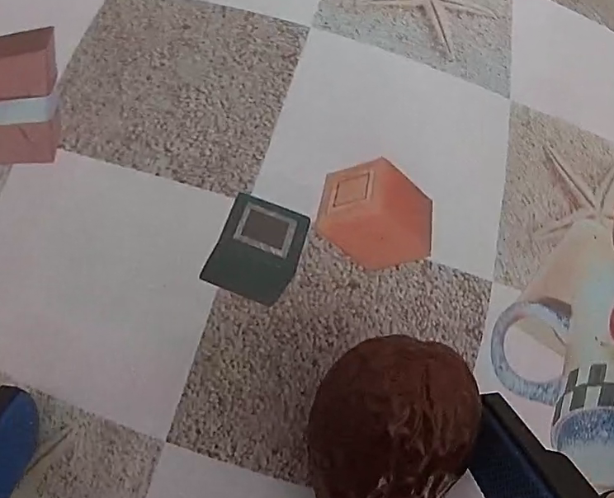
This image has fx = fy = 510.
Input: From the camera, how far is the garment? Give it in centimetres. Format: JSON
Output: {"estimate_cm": null}
Input: distance camera the dark brown date
Give it in centimetres. Format: JSON
Output: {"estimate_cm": 8.8}
